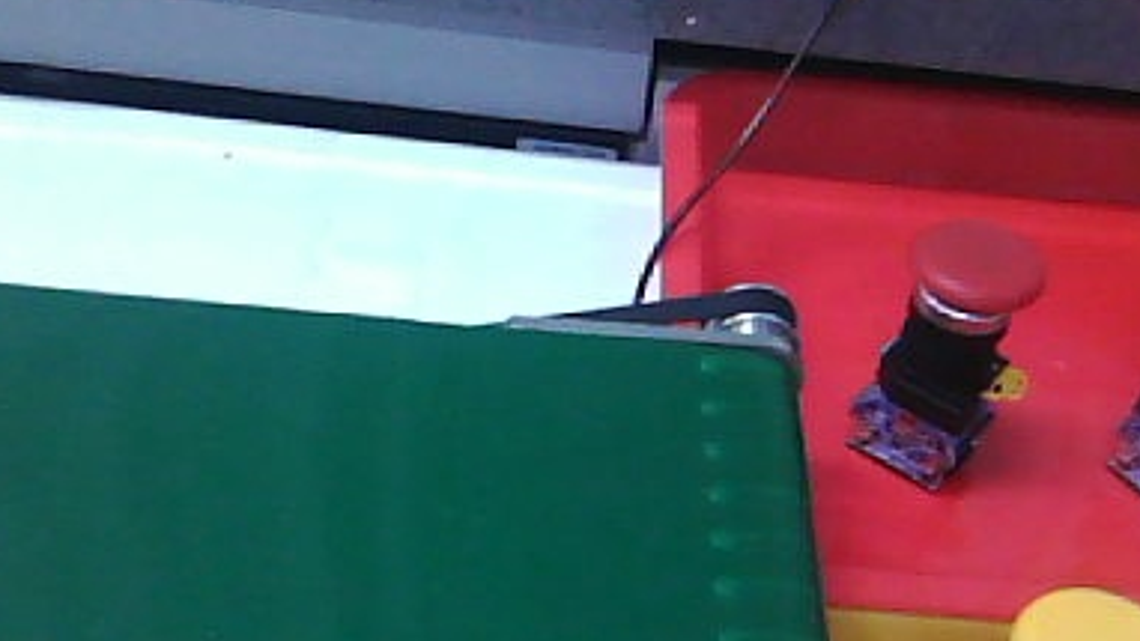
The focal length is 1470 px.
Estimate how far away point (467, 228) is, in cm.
52.5
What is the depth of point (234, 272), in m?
0.50
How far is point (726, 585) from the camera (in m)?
0.33
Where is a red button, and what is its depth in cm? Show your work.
Location: (977, 266)
Endpoints: (914, 268), (1043, 268)
Apparent span = 1043 - 914 = 129 px
Physical span: about 3.5 cm
Distance from the camera = focal length * physical span / apparent span = 1470 * 3.5 / 129 = 39.9 cm
